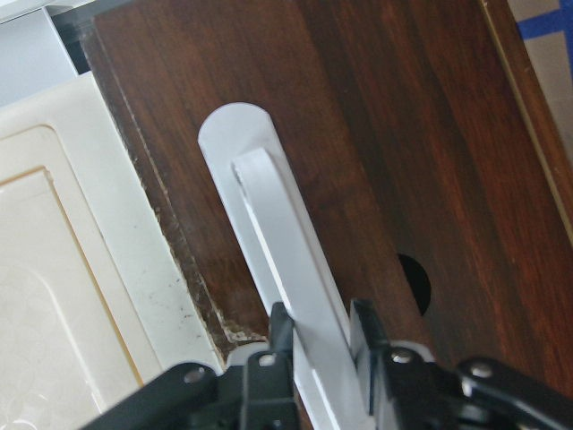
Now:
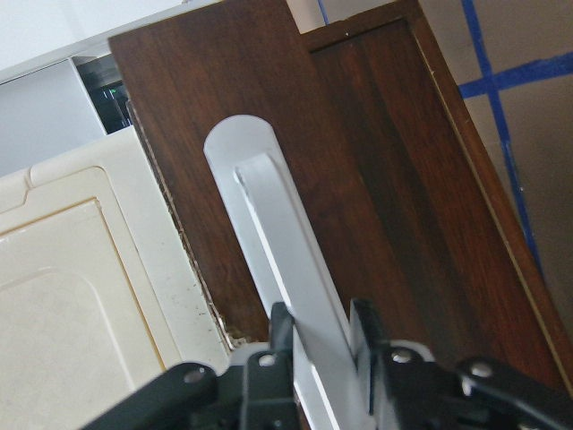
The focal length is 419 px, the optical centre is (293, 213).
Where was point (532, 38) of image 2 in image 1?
out of view
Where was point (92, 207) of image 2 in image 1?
[41, 180]
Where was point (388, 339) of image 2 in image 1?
on the gripper
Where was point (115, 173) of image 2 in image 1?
[70, 135]
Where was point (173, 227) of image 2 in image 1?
[148, 207]
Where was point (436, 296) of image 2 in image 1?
[481, 293]
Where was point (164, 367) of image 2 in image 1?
[141, 382]
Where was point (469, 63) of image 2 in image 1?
out of view
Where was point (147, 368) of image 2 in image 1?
[120, 383]
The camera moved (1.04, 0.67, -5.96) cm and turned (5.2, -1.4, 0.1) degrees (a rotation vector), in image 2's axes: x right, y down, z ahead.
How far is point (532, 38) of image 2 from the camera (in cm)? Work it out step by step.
Match in image 1: out of view, so can't triangulate
Estimated depth ≈ 20.8 cm
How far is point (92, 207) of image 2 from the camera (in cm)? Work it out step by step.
Match in image 1: (41, 180)
Lens distortion: small
With the camera's turn undone = (41, 180) rotated by (-5.2, 1.4, -0.1) degrees = (55, 219)
Disparity in x = 55 - 92 = -37 px
Pixels from centre = 55 - 293 = -238 px
Depth = (focal length × move right - pixels from centre × move ahead) / disparity = (419 × 1.04 - (-238) × (-5.96)) / (-37) = (435.76 - 1418.48) / (-37) = -982.72 / (-37) = 26.6 cm
